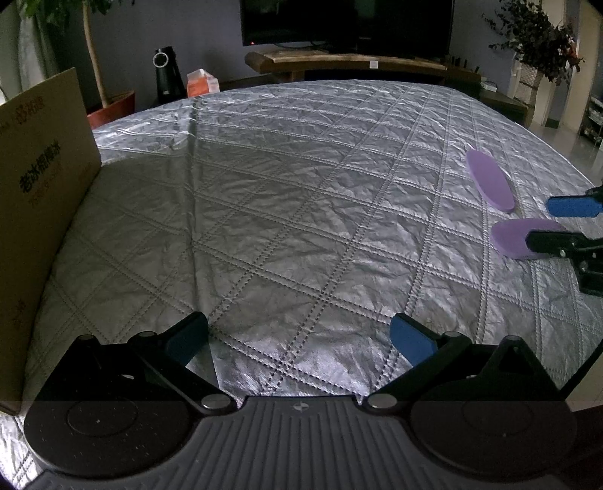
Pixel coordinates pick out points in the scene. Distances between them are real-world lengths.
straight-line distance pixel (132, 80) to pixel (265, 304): 134 centimeters
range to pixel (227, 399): 6 centimeters
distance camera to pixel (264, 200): 23 centimeters
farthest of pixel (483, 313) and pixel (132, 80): Pixel (132, 80)
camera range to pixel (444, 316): 15 centimeters
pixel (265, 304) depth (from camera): 16 centimeters
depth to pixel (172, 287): 17 centimeters
